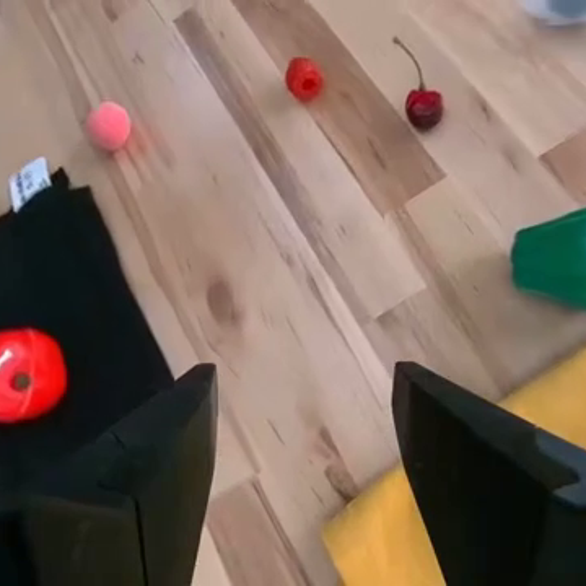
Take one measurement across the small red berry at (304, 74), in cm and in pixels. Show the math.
Real size: about 2.6 cm
Endpoints: (304, 57), (304, 101)
Size in the image = 101 - 57 = 44 px
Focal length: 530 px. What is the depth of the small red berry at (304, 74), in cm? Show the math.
Distance = focal length * real size / size in the image = 530 * 2.6 / 44 = 31.3 cm
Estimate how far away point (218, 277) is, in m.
0.336
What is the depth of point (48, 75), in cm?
43.1
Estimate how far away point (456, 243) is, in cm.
29.4
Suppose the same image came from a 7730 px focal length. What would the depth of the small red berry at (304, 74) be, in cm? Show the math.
Distance = focal length * real size / size in the image = 7730 * 2.6 / 44 = 456.8 cm
